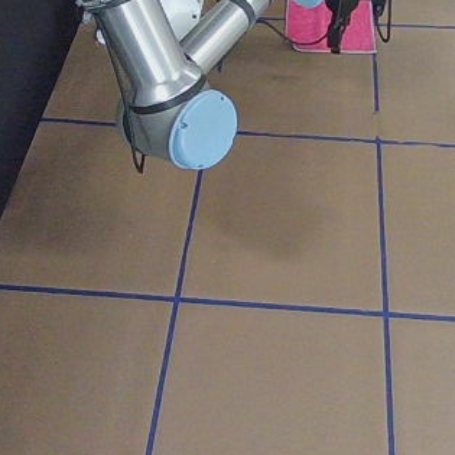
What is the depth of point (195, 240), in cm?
109.5
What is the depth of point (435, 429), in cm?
89.7
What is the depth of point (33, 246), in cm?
108.7
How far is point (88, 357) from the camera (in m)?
0.96
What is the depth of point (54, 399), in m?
0.92
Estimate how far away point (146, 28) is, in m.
0.69
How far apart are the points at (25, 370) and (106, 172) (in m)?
0.42
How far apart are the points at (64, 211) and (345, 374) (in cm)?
65.9
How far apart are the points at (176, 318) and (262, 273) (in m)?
0.18
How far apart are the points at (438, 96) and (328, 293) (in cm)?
58.6
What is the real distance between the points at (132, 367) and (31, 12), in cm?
92.5
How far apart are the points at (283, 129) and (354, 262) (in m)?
0.36
